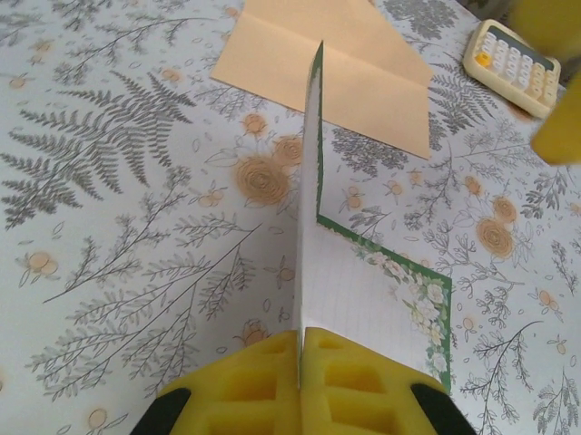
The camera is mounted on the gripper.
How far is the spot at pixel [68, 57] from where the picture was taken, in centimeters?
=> The range from the camera to the spot at pixel [68, 57] is 27.6 cm.
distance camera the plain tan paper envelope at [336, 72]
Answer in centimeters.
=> From where the picture was taken, the plain tan paper envelope at [336, 72] is about 36.5 cm away.
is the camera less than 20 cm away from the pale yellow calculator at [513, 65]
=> nope
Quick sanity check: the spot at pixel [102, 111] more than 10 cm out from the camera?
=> yep
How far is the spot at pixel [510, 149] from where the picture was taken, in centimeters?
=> In this image, the depth of the spot at pixel [510, 149] is roughly 39.6 cm.
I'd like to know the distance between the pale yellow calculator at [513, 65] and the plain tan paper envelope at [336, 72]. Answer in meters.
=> A string stretched from the pale yellow calculator at [513, 65] to the plain tan paper envelope at [336, 72] would measure 0.247 m.
